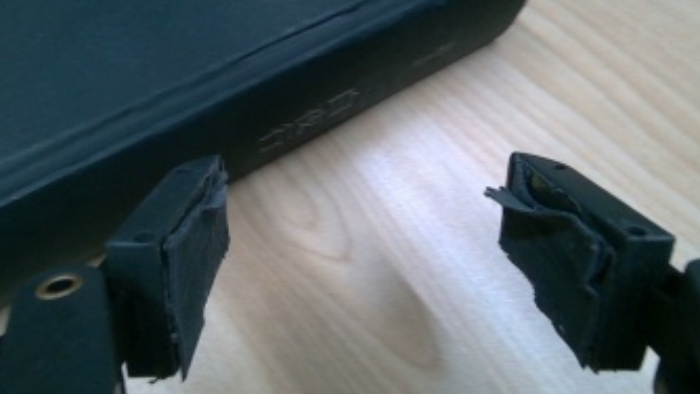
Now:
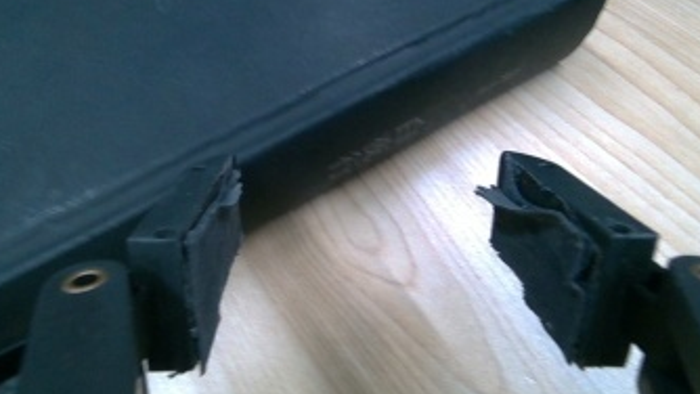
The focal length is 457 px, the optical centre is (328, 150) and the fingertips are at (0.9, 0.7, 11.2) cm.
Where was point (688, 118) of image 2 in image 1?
[614, 94]
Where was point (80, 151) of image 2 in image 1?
out of view
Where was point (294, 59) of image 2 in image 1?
[220, 26]
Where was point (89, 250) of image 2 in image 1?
out of view
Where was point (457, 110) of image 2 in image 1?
[393, 83]
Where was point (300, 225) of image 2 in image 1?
[233, 202]
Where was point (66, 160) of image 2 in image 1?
out of view
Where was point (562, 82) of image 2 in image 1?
[498, 59]
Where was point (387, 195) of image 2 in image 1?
[323, 171]
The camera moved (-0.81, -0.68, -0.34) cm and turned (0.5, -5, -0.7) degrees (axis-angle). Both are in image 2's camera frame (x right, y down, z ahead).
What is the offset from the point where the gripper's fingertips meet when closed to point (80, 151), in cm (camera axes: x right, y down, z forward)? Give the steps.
Match in image 1: out of view, so can't triangulate
Estimated depth ≈ 11.4 cm
Right of the camera = (x - centre x) * depth / focal length = (80 - 328) * 11.4 / 457 = -6.2 cm
Down from the camera = (y - centre y) * depth / focal length = (151 - 150) * 11.4 / 457 = 0.0 cm
Offset = (right, down, depth) - fingertips = (-6.2, 0.0, 11.4) - (0.9, 0.7, 11.2) = (-7.1, -0.7, 0.2) cm
Between the fingers? no
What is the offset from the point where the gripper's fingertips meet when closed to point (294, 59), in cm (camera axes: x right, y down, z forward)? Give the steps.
Match in image 1: (220, 26)
Lens distortion: small
With the camera's turn undone = (220, 26) rotated by (-0.5, 5, 0.7) degrees = (263, 31)
Parallax in x = 263 - 294 = -31 px
Pixels from centre = 263 - 328 = -65 px
Depth = (focal length * move right - pixels from centre * move ahead) / parallax = (457 * (-0.81) - (-65) * (-0.34)) / (-31) = (-370.17 - 22.1) / (-31) = -392.27 / (-31) = 12.7 cm
Right of the camera = (x - centre x) * depth / focal length = (294 - 328) * 12.7 / 457 = -0.9 cm
Down from the camera = (y - centre y) * depth / focal length = (59 - 150) * 12.7 / 457 = -2.5 cm
Offset = (right, down, depth) - fingertips = (-0.9, -2.5, 12.7) - (0.9, 0.7, 11.2) = (-1.8, -3.2, 1.5) cm
Between the fingers? no
